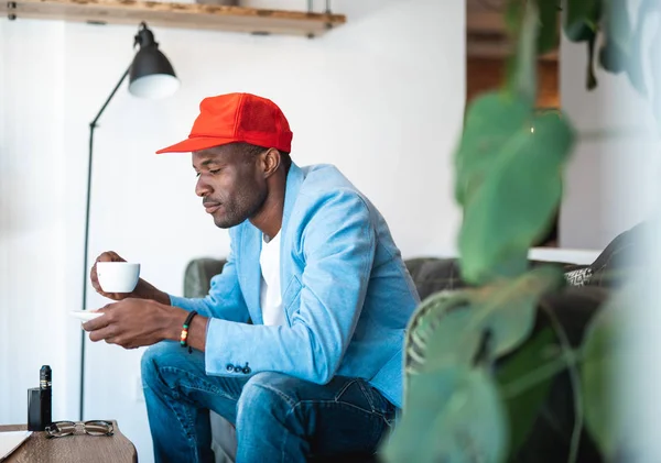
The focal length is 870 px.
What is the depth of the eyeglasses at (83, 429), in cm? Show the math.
Opposite edges: (45, 429), (113, 427)
Real span ≈ 15.3 cm
Span in pixels = √((113 − 45)² + (429 − 427)²) = 68 px
Distance from the camera = focal length × real span / span in pixels = 870 × 15.3 / 68 = 195.8 cm
